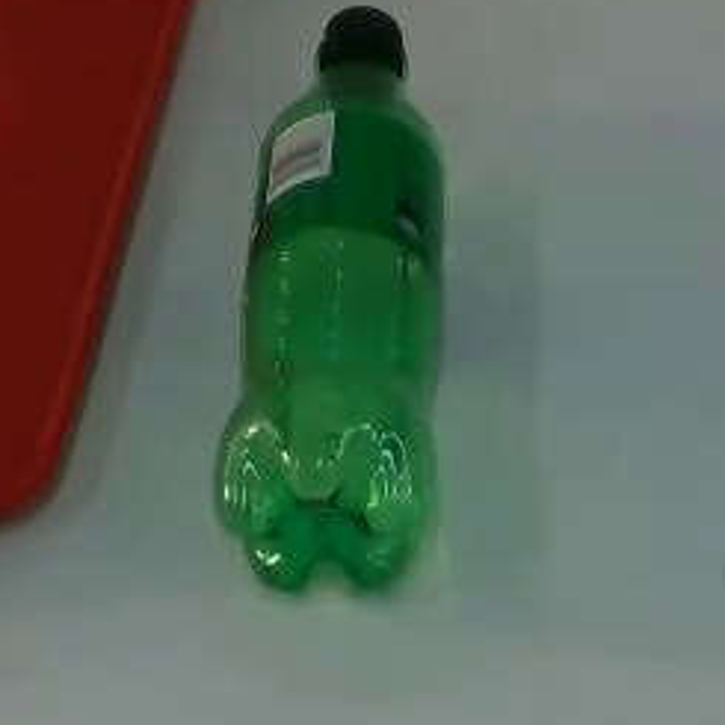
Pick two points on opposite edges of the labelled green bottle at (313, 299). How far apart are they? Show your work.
True size: about 5.8 cm
Opposite edges: (245, 298), (440, 302)
Size in the image = sqrt((440 - 245)^2 + (302 - 298)^2) = 195 px
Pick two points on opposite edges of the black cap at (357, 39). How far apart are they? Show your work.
True size: about 2.6 cm
Opposite edges: (325, 37), (401, 42)
Size in the image = sqrt((401 - 325)^2 + (42 - 37)^2) = 76 px
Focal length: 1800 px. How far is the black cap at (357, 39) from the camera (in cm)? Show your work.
Depth = focal length * true size / size in the image = 1800 * 2.6 / 76 = 61.6 cm
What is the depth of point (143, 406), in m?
0.565
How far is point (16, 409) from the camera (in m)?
0.562
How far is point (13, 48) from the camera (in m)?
0.693
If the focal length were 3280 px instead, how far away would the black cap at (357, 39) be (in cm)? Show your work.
Depth = focal length * true size / size in the image = 3280 * 2.6 / 76 = 112.2 cm
